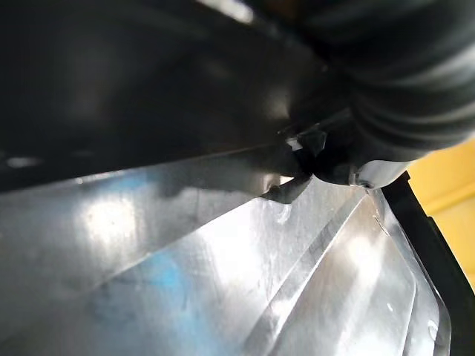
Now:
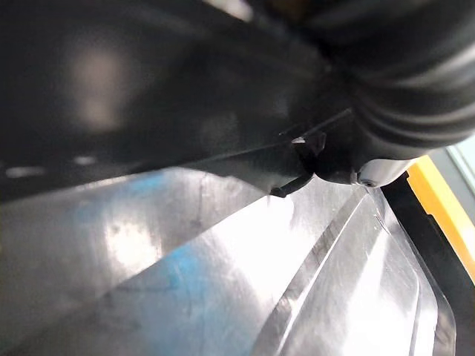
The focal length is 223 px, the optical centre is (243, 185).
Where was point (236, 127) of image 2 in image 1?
on the gripper
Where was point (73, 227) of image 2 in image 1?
moved
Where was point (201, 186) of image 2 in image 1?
moved
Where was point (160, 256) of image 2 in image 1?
moved
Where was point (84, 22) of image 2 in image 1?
on the gripper
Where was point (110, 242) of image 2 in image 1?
moved
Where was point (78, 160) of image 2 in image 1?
on the gripper
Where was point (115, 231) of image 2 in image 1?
moved
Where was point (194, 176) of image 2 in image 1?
moved
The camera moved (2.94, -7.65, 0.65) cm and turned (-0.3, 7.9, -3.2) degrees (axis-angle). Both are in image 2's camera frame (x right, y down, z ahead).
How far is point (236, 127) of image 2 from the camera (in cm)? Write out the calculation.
Same point in image 1: it moves with the camera, so can't triangulate
Depth by eye ≈ 6.9 cm
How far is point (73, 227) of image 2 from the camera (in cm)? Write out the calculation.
Same point in image 1: it moved, so can't triangulate
Depth by eye ≈ 4.3 cm
